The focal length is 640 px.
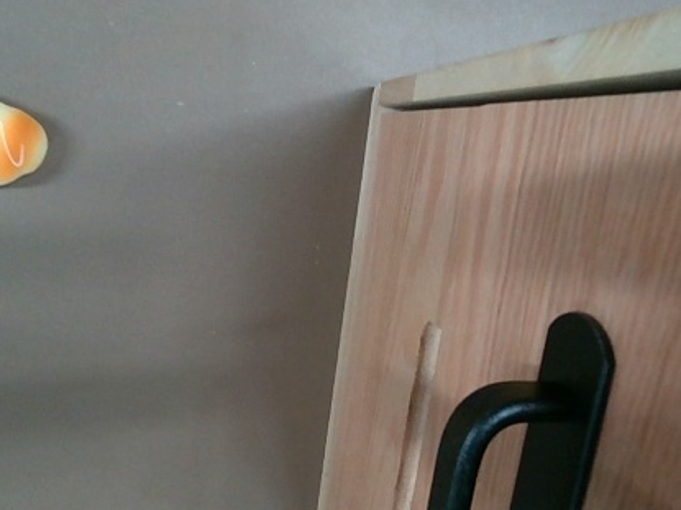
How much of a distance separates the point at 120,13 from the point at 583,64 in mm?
279

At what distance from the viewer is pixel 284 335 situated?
41.9 centimetres

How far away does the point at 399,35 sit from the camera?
0.40 m

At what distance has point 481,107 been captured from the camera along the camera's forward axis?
24.2cm

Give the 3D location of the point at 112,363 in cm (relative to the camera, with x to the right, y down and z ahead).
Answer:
(-14.1, 6.8, 39.9)

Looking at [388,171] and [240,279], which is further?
[240,279]

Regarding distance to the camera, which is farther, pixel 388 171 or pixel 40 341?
pixel 40 341

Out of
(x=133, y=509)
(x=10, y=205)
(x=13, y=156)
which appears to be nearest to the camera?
(x=13, y=156)

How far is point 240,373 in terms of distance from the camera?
1.370ft

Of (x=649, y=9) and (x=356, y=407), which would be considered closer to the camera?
(x=356, y=407)

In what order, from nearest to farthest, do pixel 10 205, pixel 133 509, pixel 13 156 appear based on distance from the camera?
pixel 13 156 → pixel 10 205 → pixel 133 509

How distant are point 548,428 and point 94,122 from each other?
0.31 metres

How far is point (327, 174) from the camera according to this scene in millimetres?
405

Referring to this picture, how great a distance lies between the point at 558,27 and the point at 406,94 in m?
0.15

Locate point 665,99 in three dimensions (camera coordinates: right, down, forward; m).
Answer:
(0.074, -0.035, 0.142)

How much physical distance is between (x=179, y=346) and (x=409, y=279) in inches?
6.83

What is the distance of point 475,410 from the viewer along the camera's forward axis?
0.16m

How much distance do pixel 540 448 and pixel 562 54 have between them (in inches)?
4.42

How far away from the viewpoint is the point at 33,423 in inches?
15.61

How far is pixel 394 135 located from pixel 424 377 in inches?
5.67

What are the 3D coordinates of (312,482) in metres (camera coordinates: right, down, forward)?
(-0.020, 0.162, 0.444)

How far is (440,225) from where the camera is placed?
0.892 feet

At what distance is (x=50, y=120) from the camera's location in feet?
1.21
